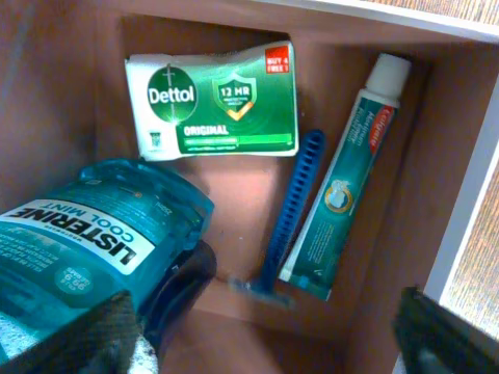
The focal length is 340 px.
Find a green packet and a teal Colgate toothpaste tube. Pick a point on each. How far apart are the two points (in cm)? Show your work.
Green packet: pixel (213, 102), depth ≈ 16.9 cm
Teal Colgate toothpaste tube: pixel (311, 265), depth ≈ 21.0 cm
Gap in the image plane ≈ 10.6 cm
Depth gap = 21.0 − 16.9 = 4.1 cm
Distance = √(gap in the image plane² + depth gap²) = √(10.6² + 4.1²) = 11.4 cm
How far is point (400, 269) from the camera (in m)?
0.16
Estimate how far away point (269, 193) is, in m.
0.21
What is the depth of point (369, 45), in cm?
15.7
